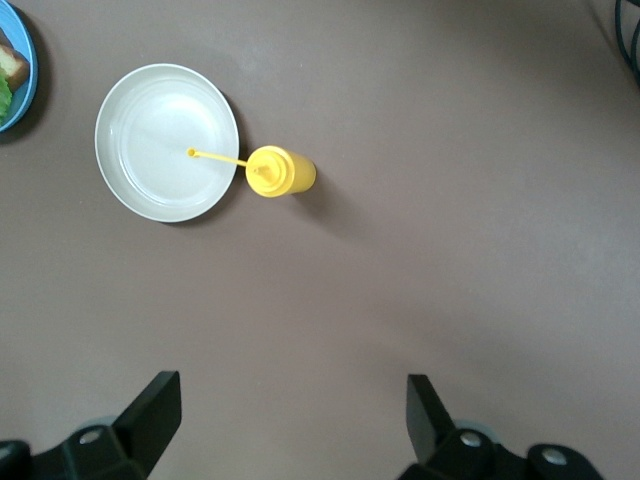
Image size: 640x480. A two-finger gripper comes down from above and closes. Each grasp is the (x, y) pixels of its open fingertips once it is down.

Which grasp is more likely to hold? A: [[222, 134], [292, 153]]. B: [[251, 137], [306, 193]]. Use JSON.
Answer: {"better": "B", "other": "slips"}

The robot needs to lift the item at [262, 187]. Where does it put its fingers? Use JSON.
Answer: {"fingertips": [[268, 207], [276, 135]]}

